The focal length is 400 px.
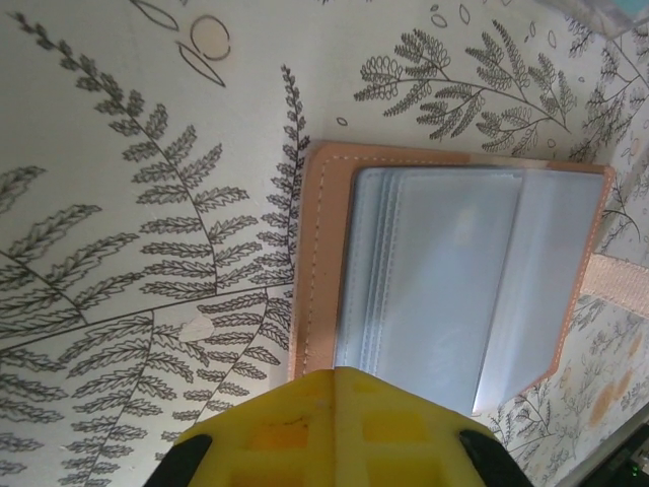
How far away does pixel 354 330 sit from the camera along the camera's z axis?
10.0 cm

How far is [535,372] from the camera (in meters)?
0.179

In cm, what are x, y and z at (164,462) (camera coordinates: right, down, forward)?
(-2.4, 3.2, 5.7)

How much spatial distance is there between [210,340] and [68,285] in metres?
0.031

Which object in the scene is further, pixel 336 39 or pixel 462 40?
pixel 462 40

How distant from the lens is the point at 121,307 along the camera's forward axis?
0.247ft

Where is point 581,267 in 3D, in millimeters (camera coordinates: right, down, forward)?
(117, 11, 180)

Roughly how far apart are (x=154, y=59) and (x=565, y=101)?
0.147m

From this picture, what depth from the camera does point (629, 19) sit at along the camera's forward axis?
14.3cm

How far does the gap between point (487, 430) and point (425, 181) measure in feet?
0.186

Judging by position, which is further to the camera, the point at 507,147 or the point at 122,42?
the point at 507,147

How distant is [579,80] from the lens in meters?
0.151

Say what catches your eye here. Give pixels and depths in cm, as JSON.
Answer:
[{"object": "open card holder", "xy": [446, 275], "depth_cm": 11.3}, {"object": "desk", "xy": [123, 152], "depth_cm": 6.8}]

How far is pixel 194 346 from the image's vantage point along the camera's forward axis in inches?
3.40

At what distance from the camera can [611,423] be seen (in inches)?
13.47

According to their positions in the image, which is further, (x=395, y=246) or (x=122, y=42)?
(x=395, y=246)

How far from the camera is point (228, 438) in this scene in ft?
0.207

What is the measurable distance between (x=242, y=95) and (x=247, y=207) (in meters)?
0.023
